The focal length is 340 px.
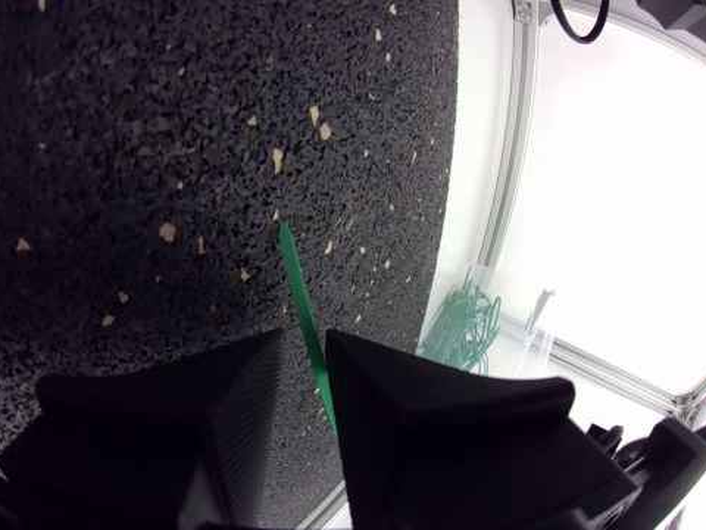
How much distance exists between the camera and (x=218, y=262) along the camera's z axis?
90 millimetres

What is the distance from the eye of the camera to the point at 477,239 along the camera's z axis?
0.57 meters

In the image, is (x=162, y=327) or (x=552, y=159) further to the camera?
(x=552, y=159)

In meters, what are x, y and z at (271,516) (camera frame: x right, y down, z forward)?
(-0.068, 0.243, 0.248)

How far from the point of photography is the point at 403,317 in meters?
0.28

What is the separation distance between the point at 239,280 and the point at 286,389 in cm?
8.0

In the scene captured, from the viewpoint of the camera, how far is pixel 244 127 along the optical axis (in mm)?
79

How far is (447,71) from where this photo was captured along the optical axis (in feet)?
0.57

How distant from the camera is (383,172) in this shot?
0.499 ft

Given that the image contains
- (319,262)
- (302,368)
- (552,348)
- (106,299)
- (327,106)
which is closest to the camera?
(106,299)

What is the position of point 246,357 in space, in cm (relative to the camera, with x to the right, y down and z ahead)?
(-2.2, 2.0, 6.8)

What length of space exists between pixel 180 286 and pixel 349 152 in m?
0.08

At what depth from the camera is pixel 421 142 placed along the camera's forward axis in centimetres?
17.6

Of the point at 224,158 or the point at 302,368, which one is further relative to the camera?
the point at 302,368

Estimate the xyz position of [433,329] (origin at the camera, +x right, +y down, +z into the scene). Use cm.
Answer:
(11.3, 8.9, 45.4)

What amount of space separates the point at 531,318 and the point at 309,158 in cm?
45.6

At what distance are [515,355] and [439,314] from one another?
129mm

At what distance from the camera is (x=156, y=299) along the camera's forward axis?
0.249 ft

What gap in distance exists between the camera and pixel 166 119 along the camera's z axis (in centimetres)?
6.0

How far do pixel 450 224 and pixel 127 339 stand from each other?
325 millimetres

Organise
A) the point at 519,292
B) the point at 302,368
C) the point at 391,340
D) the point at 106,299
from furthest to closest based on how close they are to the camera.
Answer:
the point at 519,292 → the point at 391,340 → the point at 302,368 → the point at 106,299

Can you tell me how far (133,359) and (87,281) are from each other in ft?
0.09

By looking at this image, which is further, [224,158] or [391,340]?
[391,340]
